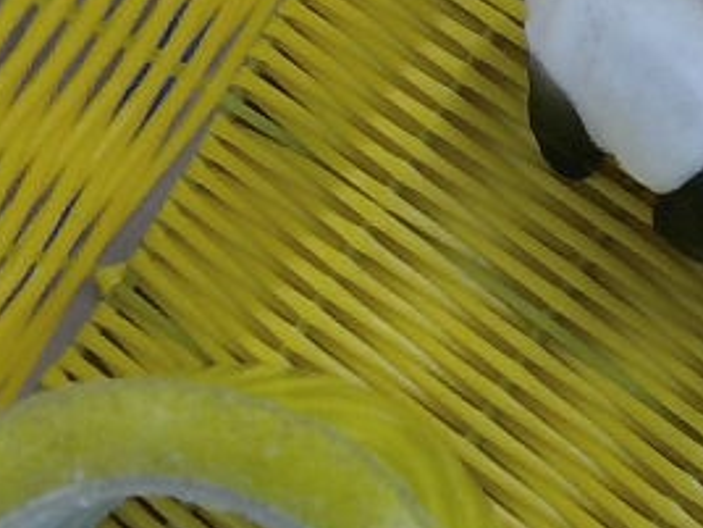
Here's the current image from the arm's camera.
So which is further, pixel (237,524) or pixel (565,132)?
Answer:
Pixel (237,524)
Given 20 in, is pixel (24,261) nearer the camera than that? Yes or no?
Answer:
Yes
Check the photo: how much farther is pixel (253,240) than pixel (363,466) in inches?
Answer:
2.5 in
